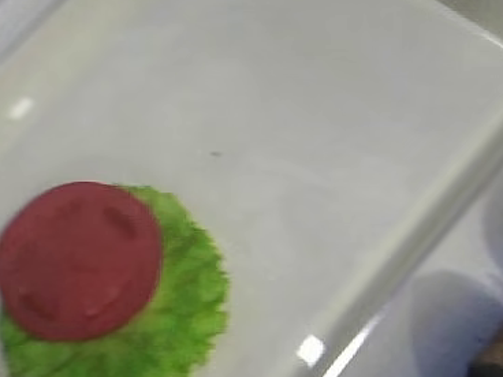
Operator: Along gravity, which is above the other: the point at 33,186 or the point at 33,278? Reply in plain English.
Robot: The one that's higher is the point at 33,278.
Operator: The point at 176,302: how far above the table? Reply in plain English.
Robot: Relative to the table, the height of the point at 176,302 is 2.2 cm.
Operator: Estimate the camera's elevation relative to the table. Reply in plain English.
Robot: The camera is 34.0 cm above the table.
